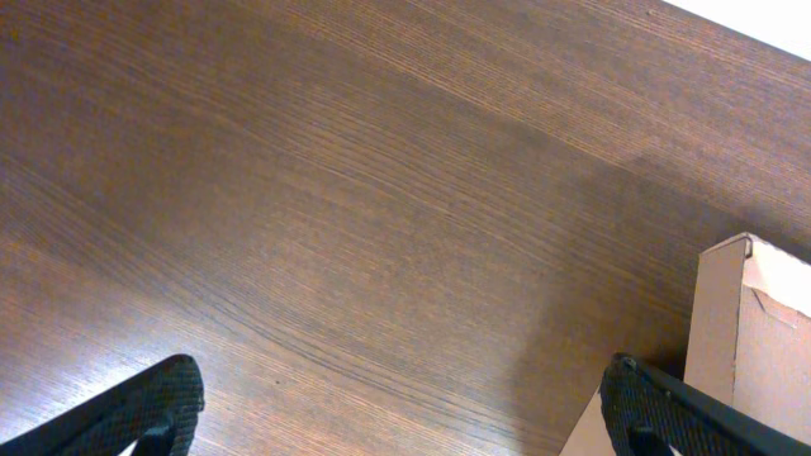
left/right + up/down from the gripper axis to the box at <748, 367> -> 241 mm right / 142 mm down
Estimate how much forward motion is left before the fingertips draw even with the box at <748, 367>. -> 145 mm
